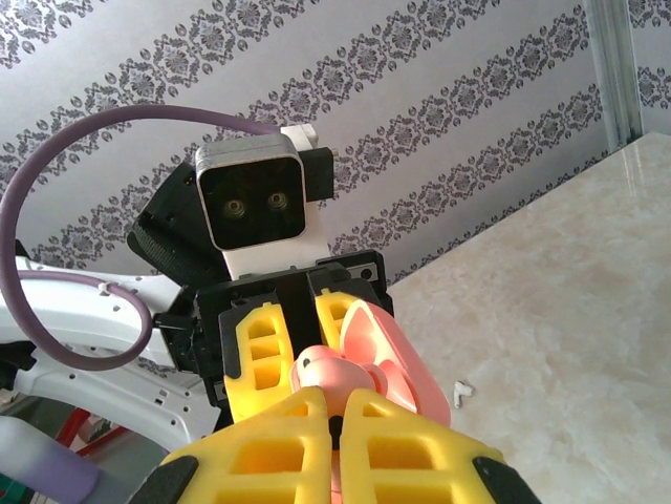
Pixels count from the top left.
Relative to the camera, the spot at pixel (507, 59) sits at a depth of 66 cm.
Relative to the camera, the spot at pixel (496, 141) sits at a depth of 72 cm.
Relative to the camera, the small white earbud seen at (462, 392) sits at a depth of 50 cm.
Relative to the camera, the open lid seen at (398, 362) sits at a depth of 11 cm.
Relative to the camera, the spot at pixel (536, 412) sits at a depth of 44 cm.
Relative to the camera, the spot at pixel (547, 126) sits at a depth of 73 cm.
